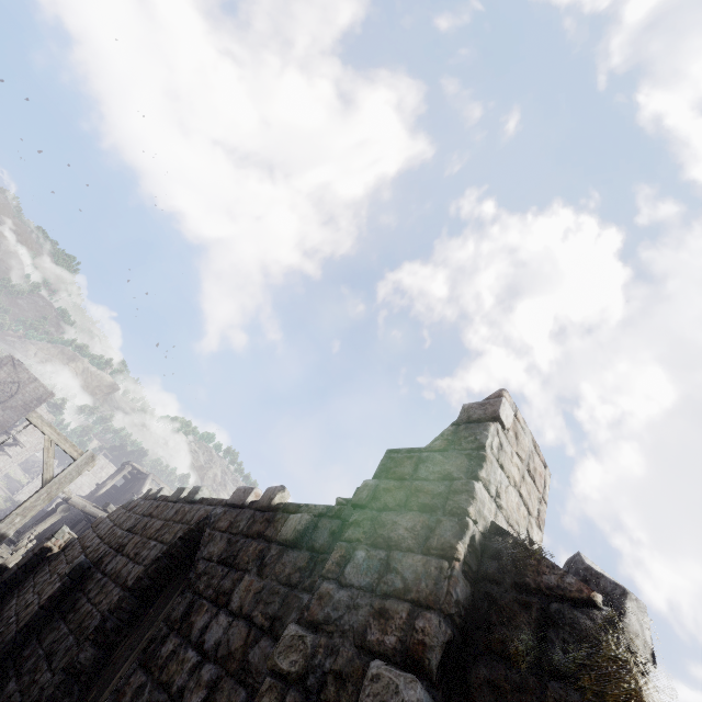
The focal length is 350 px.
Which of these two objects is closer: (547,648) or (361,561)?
(547,648)

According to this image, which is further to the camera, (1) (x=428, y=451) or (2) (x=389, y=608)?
(1) (x=428, y=451)

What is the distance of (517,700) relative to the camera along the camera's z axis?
200cm

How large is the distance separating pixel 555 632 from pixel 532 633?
134mm

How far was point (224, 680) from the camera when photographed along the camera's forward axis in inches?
131

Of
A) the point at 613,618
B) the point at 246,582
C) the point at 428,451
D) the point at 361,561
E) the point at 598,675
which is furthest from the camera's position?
the point at 246,582

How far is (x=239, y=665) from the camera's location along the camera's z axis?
3.36 m

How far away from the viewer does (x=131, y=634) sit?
18.0ft

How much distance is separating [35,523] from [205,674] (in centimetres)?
2367

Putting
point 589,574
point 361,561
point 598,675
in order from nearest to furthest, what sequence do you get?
1. point 598,675
2. point 589,574
3. point 361,561

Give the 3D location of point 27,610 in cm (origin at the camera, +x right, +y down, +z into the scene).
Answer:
(-678, 544, 737)

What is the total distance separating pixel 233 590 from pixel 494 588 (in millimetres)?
3269

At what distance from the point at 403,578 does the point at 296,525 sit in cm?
203

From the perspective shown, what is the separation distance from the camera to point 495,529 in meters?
2.92

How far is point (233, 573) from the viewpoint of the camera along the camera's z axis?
458 cm

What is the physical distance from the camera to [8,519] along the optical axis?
6242mm

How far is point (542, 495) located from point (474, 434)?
1161 mm

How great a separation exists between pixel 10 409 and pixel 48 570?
37.2 m

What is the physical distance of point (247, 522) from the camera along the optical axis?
532 centimetres

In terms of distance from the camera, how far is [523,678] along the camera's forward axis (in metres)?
2.06

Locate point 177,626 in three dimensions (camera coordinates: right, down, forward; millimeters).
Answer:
(-2177, 3454, 4395)

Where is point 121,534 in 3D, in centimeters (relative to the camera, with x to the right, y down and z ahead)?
(-543, 434, 829)

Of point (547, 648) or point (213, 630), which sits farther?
point (213, 630)
